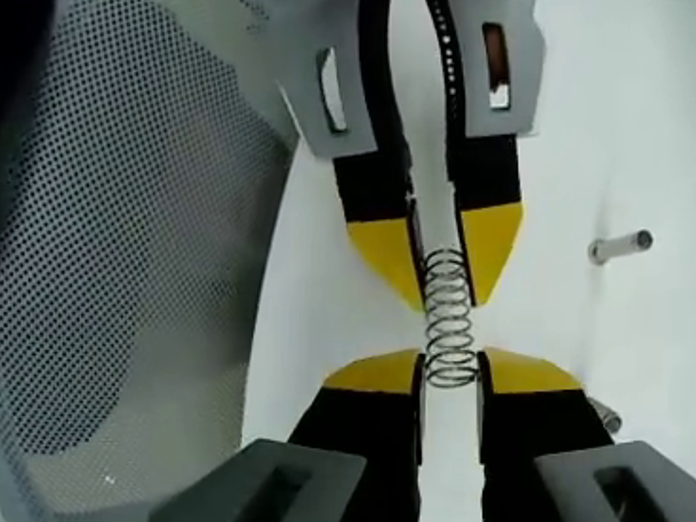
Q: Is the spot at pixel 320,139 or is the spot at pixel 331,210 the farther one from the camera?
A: spot at pixel 331,210
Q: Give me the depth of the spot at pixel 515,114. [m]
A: 0.103
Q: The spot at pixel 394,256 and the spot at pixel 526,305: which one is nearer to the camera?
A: spot at pixel 394,256
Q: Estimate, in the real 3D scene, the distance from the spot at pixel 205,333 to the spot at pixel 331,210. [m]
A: 0.125
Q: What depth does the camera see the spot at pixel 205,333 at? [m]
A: 0.268
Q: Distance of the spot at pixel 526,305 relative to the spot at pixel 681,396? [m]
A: 0.143
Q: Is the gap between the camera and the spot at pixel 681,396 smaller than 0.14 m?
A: no
